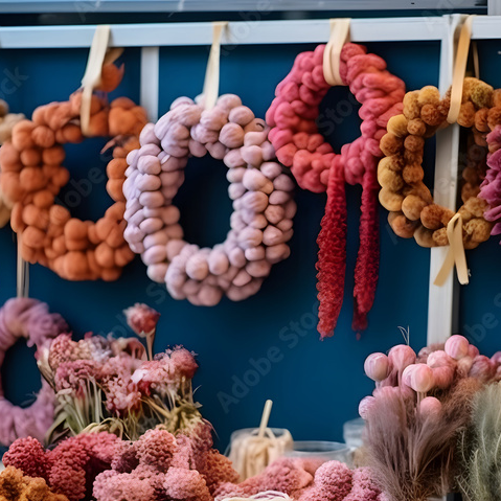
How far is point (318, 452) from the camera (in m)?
1.98
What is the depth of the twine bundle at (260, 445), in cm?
202.7
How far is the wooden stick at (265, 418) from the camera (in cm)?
205.7
